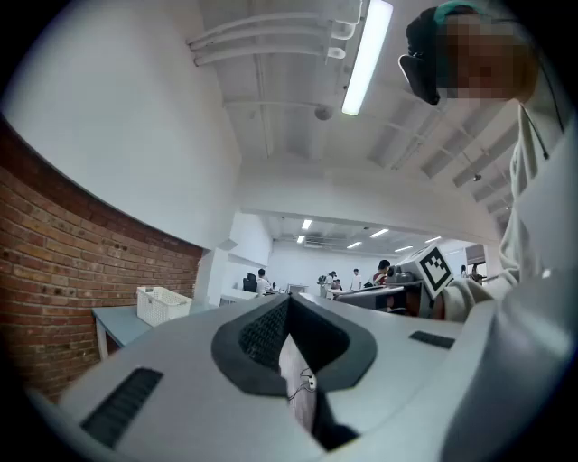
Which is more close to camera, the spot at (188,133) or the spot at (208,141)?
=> the spot at (188,133)
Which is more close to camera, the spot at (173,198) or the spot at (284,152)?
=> the spot at (173,198)
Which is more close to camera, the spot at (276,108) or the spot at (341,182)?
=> the spot at (276,108)
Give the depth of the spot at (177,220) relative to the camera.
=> approximately 1.09 metres
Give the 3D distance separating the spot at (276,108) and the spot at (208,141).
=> approximately 1.09 metres
